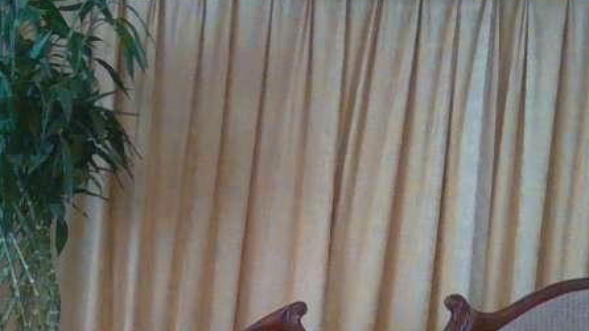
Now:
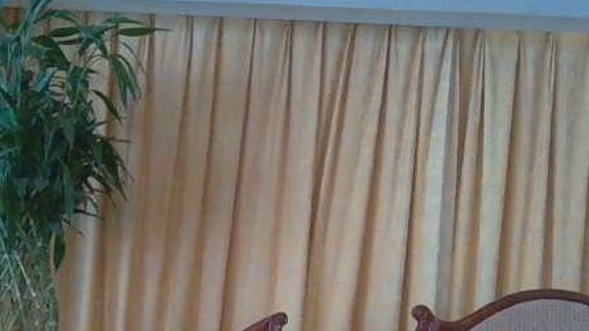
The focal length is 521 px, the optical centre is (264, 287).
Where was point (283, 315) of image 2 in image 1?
[302, 305]
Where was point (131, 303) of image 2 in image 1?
[140, 291]
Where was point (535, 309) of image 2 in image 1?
[586, 299]
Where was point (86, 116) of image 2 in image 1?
[88, 87]
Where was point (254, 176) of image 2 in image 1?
[271, 153]
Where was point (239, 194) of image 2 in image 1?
[256, 173]
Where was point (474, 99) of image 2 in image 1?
[515, 67]
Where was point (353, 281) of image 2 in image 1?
[378, 268]
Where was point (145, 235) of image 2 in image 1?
[156, 218]
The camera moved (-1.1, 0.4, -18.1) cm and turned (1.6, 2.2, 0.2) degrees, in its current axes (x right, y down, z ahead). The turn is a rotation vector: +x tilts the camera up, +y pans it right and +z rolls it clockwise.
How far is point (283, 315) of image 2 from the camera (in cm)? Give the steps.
Match in image 1: (302, 305)
Lens distortion: small
Corrected for the turn = (302, 305) rotated by (-1.6, -2.2, -0.2) degrees = (282, 319)
Disparity in y = 319 − 315 = 4 px, too small to triangulate
Depth ≈ 208.0 cm
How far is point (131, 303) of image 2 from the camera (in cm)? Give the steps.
Match in image 1: (140, 291)
Lens distortion: small
Corrected for the turn = (140, 291) rotated by (-1.6, -2.2, -0.2) degrees = (119, 306)
Disparity in x = 119 − 131 = -12 px
Pixels from centre = 119 − 264 = -145 px
Depth = (focal length × move right − pixels from centre × move ahead) ÷ disparity = (521 × (-1.1) − (-145) × (-18.1)) ÷ (-12) = (-573.1 − 2624.5) ÷ (-12) = -3197.6 ÷ (-12) = 266.5 cm
